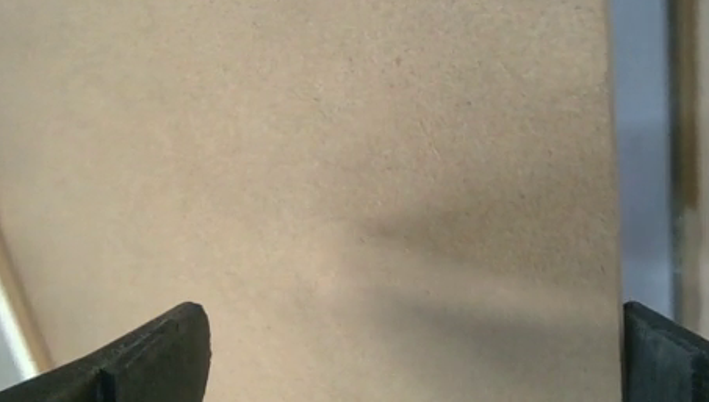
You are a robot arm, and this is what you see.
What's the depth of the spot at pixel [66, 310] in this frame in meters?
0.321 m.
what is distance of the spot at pixel [8, 135] to the camera
Measure in meters.
0.298 m.
Could you check if the spot at pixel [276, 332] is closer to the camera than 0.1 m?
No.
How far off is the spot at pixel [675, 249] from whoever took this picture in meters?
0.178 m.
Work out how far the spot at pixel [19, 329] is from the camera's viewpoint. Measure in meters.
0.342 m.
